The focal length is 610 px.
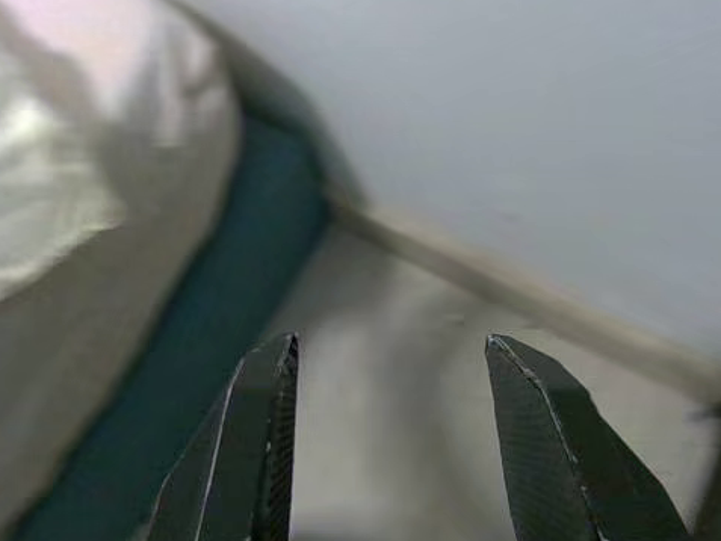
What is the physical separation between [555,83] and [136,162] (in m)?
0.279

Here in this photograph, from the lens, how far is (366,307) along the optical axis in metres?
0.783

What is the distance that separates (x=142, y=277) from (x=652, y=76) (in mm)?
378

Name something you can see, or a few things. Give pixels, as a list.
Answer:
- pale floor [404,372]

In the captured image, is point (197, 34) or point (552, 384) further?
point (197, 34)

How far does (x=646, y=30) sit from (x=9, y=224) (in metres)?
0.363

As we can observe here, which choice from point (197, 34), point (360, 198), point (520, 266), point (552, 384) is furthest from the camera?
point (360, 198)

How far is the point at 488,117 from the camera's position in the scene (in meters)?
0.446

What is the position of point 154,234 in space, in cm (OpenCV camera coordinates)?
(-15.9, -2.7, 47.1)

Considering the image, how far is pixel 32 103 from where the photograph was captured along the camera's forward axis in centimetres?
35.7

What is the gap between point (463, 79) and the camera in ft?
1.396

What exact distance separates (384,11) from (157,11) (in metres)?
0.170

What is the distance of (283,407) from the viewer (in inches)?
3.42

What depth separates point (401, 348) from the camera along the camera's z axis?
76.0 cm

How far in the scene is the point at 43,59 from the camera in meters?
0.405

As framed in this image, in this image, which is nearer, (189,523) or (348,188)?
(189,523)

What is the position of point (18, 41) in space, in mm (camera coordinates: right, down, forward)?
(-224, -150, 395)

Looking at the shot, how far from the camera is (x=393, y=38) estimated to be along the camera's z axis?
42.7cm
